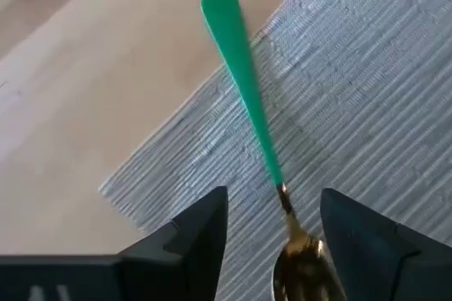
(1) Along the gripper's axis, how far is the green handle at pixel x=234, y=43 ahead of the jaws?
Solution: 1.7 inches
(2) Camera view: the green-handled spoon at pixel x=305, y=282 left or right of the gripper?
Solution: Right
(3) What's the planar correction from the current tool axis to the green handle at pixel x=234, y=43?
Solution: 0.8 inches to the left / 2.4 inches up
(4) Along the approach axis only, how far from the fingertips to the woven grey placemat at pixel x=392, y=74?
Solution: 1.2 inches
(5) Where is the woven grey placemat at pixel x=392, y=74 left-right relative to the gripper fingers, and how far?
Solution: 2.0 inches to the right
